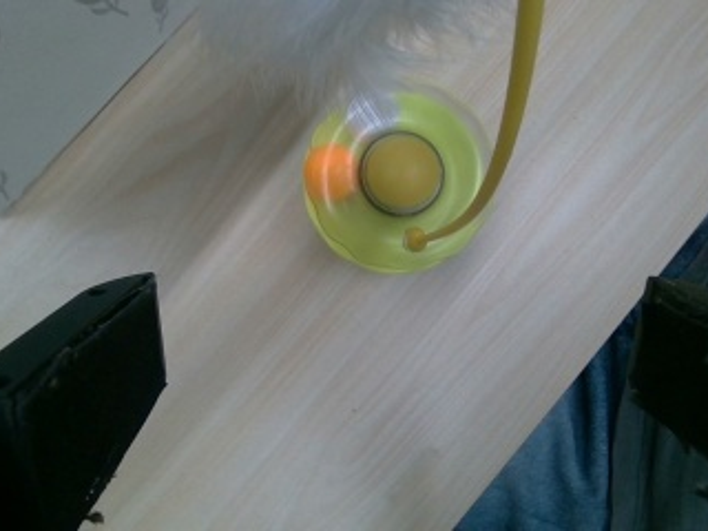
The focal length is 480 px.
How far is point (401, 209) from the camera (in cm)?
20.9
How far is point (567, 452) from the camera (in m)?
0.300
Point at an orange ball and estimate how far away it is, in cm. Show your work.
Location: (328, 173)
Opposite edges: (330, 144), (330, 200)
Apparent size = 200 − 144 = 56 px
Actual size ≈ 2.4 cm
Distance = focal length × actual size / apparent size = 480 × 2.4 / 56 = 20.6 cm
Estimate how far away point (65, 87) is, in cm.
21.4
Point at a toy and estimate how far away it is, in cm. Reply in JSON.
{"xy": [397, 182], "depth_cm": 20.7}
